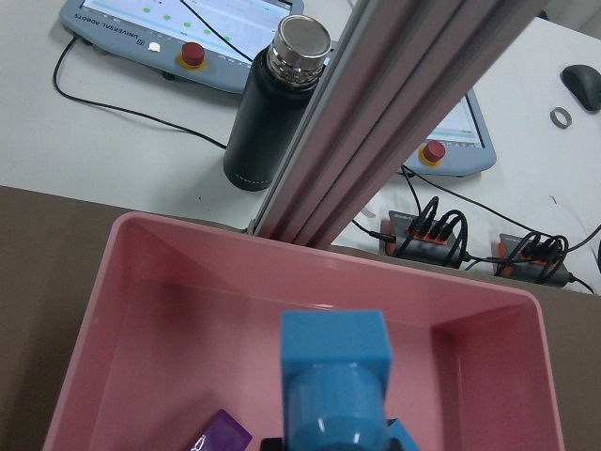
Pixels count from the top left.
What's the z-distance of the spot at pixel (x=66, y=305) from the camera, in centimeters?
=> ~33.8 cm
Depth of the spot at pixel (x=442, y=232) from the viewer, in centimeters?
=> ~57.1 cm
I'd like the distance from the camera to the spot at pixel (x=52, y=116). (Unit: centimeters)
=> ~52.1 cm
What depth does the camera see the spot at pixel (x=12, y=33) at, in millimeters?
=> ~555 mm
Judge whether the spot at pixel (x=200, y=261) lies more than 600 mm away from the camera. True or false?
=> False
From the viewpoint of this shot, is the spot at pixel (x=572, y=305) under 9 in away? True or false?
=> False
